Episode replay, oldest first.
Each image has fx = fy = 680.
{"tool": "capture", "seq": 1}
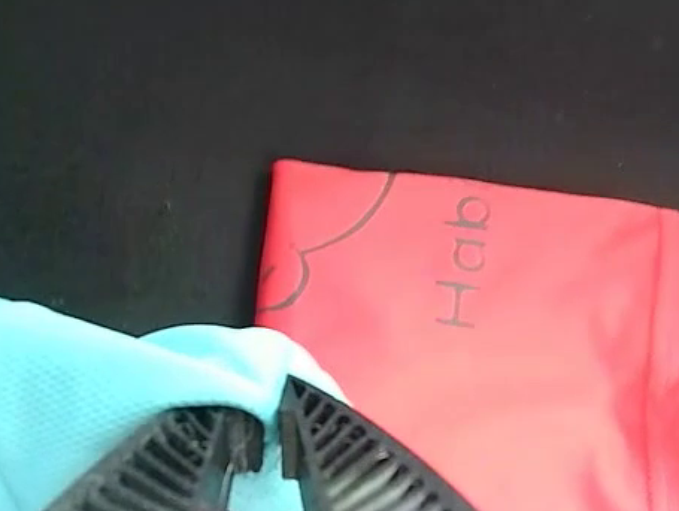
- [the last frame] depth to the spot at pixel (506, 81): 29.7 cm
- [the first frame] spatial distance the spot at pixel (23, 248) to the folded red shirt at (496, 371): 17.1 cm
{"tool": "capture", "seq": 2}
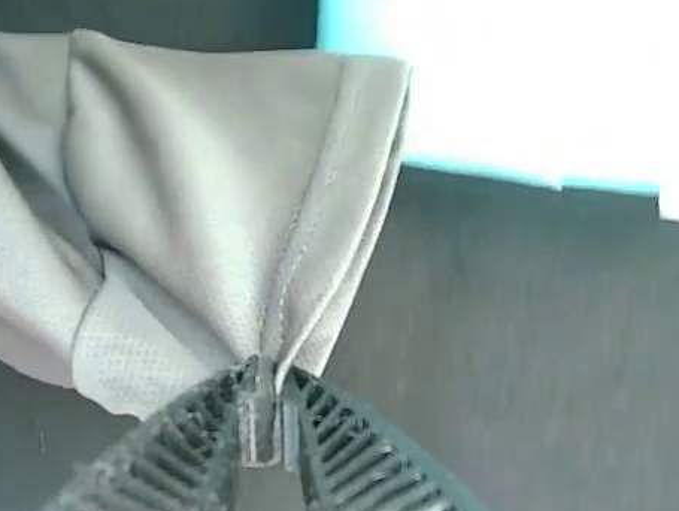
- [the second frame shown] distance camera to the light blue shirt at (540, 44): 20.2 cm
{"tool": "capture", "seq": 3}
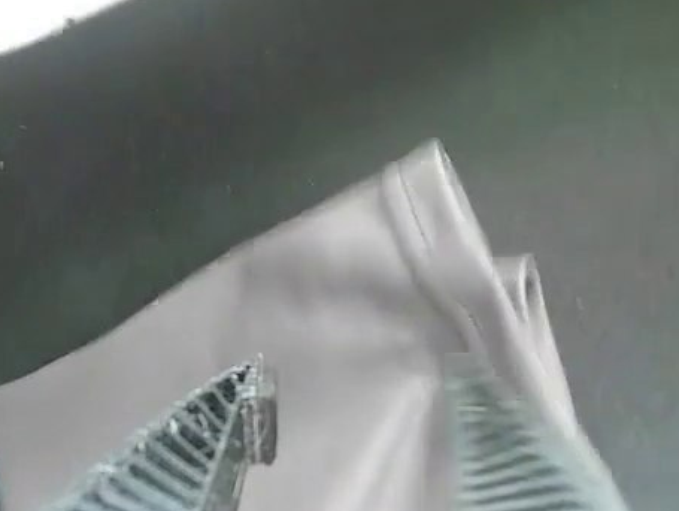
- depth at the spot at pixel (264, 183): 28.5 cm
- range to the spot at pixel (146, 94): 30.3 cm
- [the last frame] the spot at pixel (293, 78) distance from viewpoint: 30.0 cm
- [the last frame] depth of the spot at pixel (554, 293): 26.2 cm
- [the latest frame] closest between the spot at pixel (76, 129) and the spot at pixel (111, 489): the spot at pixel (111, 489)
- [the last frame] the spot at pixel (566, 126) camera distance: 28.3 cm
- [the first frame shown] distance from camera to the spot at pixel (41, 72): 24.8 cm
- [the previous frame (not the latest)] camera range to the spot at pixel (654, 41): 20.4 cm
